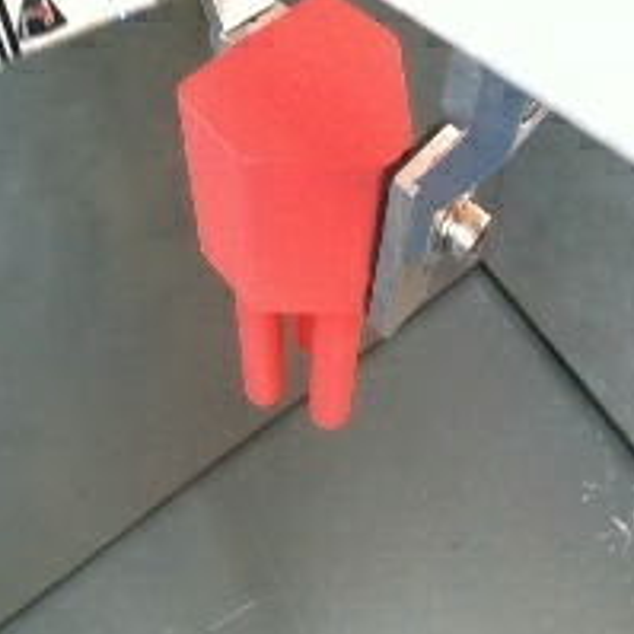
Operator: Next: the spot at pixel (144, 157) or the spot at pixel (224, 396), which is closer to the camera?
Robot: The spot at pixel (144, 157)
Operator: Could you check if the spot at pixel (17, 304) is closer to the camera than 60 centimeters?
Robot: Yep
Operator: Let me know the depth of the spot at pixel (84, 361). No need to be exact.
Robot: Roughly 28 centimeters
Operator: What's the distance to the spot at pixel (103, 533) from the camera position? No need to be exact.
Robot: Roughly 29 centimeters
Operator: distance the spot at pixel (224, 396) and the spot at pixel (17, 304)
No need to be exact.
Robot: Roughly 13 centimeters
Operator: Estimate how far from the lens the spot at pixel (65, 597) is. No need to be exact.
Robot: Roughly 28 centimeters
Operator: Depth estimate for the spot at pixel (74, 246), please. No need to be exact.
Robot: Roughly 27 centimeters
